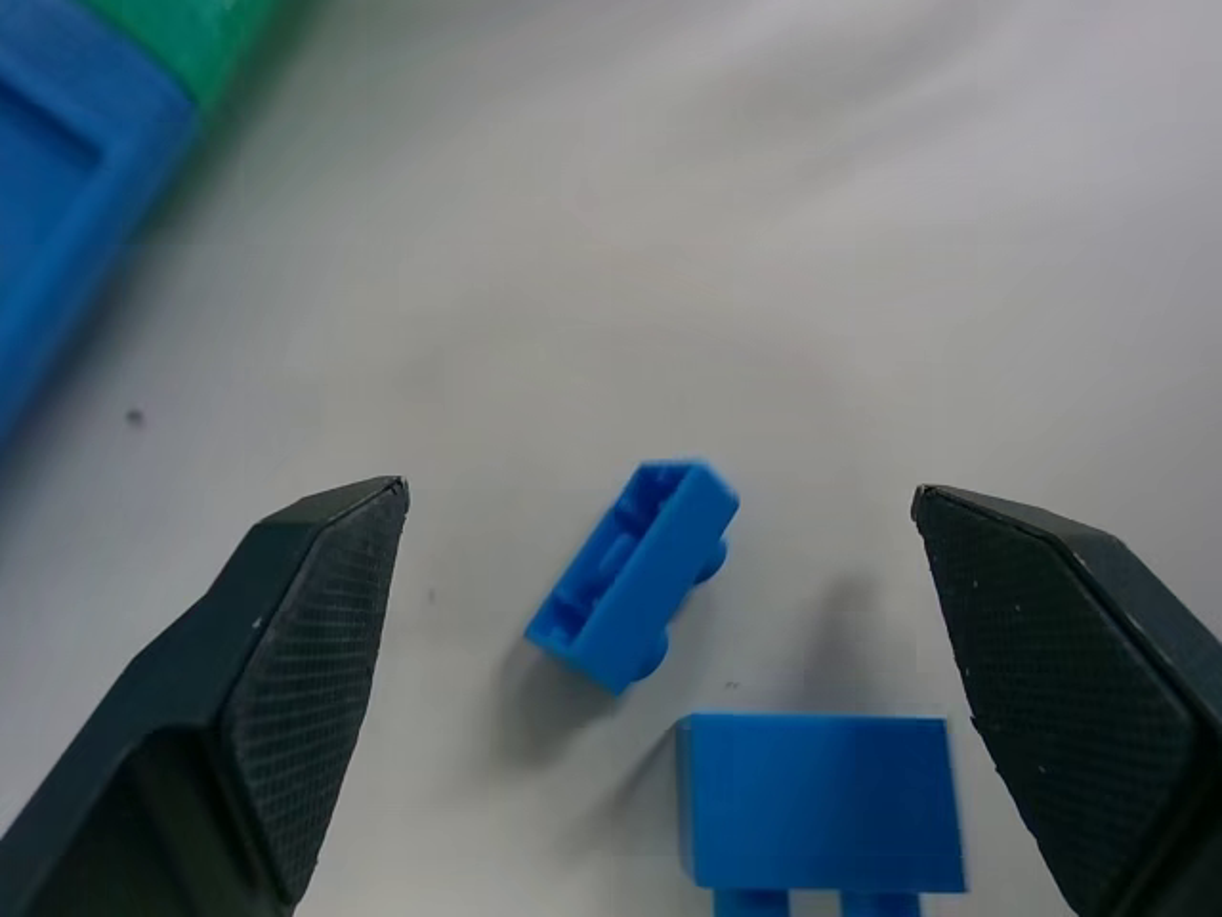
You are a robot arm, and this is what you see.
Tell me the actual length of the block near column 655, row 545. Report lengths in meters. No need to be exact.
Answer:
0.03 meters
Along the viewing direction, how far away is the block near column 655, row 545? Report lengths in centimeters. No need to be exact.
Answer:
10 centimeters
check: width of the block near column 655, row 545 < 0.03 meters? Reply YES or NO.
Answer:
YES
